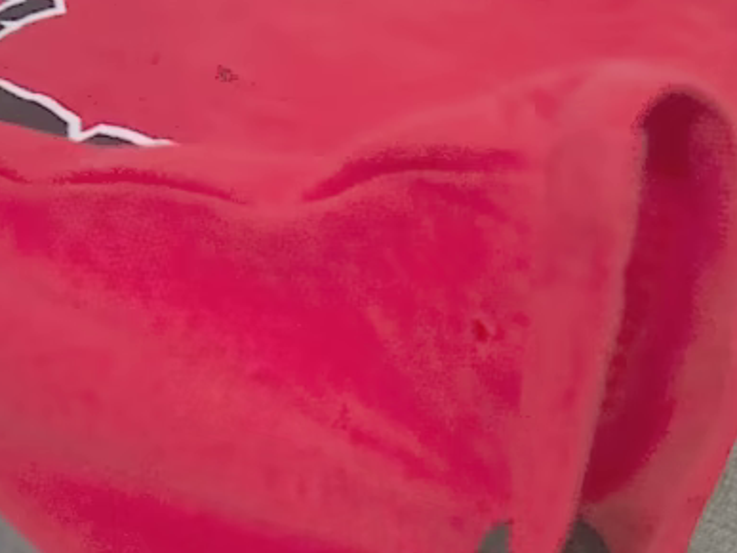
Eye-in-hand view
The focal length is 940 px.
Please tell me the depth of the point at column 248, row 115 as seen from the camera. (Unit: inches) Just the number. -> 9.8
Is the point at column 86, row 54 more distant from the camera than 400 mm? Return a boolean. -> False
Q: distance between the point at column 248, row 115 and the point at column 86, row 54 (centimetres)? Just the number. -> 5.5
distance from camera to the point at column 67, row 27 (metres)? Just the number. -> 0.282
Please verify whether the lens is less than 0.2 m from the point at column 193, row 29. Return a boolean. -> False
